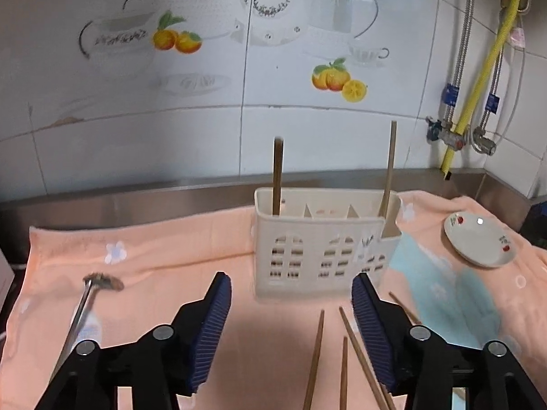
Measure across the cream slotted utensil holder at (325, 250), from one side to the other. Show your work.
True size ≈ 14.3 cm
Edge pixels: (327, 189), (328, 293)
Size in the image = √((328 − 327)² + (293 − 189)²) = 104 px
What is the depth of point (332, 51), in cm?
36.1
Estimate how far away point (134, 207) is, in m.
0.36
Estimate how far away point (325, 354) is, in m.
0.30
